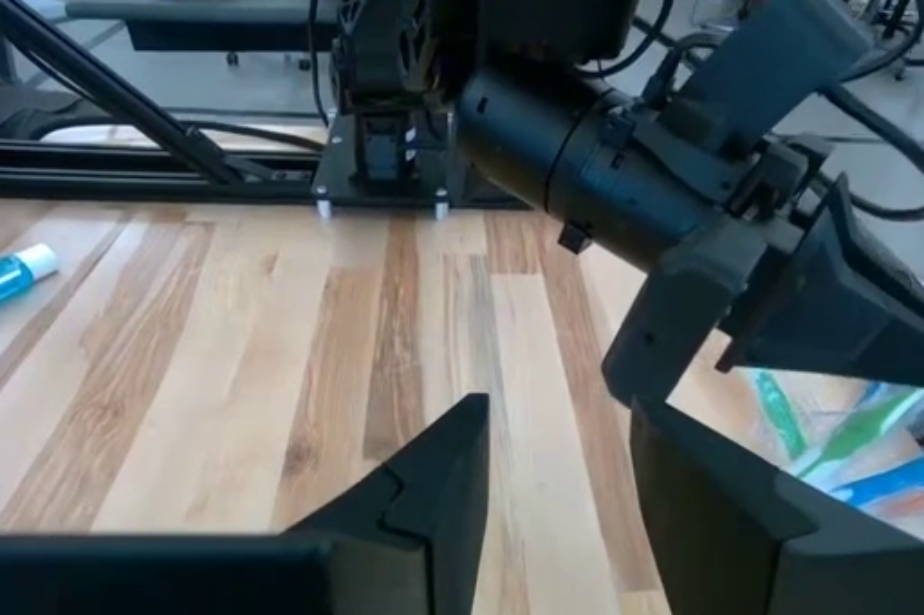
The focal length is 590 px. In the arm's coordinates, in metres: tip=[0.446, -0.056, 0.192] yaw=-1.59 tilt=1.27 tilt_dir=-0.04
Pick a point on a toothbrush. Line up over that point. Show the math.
Toothbrush: pixel (820, 462)
Spot straight below the gripper: below the image
Gap right in the image ≈ 0.142 m
Gap up in the image ≈ 0.094 m
Image right, in the arm's axes = (cos(yaw), sin(yaw)) = (cos(-1.59), sin(-1.59)) = (-0.019, -1.000)
Image up, in the arm's axes = (-sin(yaw), cos(yaw)) = (1.000, -0.019)
Move = gap right × image right + gap up × image up = 0.142 × (-0.019, -1.000) + 0.094 × (1.000, -0.019) = (0.091, -0.144) m
Target = tip + move = (0.446, -0.056) + (0.091, -0.144) = (0.537, -0.200) m
Distance to move = √(0.091² + (-0.144)²) = 0.170 m
Lined up already (within 0.02 m)? 0.170 ≥ 0.02, so no
